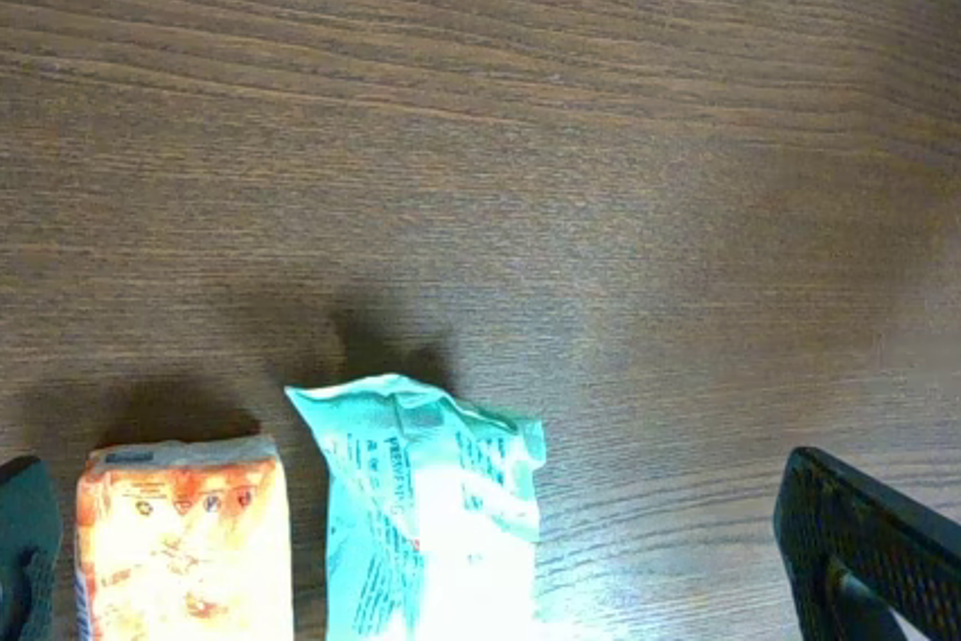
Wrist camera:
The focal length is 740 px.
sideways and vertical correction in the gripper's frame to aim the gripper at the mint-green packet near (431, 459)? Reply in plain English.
The sideways and vertical offset from the gripper's axis to the mint-green packet near (431, 459) is 0.003 m to the right and 0.065 m down.
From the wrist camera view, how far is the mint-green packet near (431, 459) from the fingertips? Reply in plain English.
Distance from the claw tips to the mint-green packet near (431, 459) is estimated at 0.100 m.
